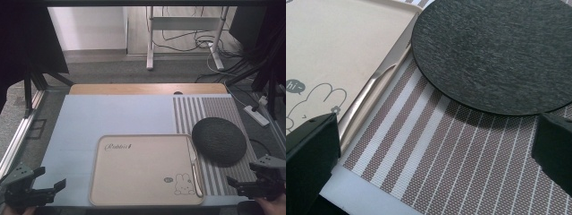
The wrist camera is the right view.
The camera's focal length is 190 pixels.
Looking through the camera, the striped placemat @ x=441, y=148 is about 0.196 metres away.
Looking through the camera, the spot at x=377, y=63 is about 0.249 metres away.
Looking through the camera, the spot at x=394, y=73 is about 0.236 metres away.
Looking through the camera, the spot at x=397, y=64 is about 0.238 metres away.
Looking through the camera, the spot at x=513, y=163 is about 0.188 metres away.
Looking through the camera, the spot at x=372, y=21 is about 0.287 metres away.
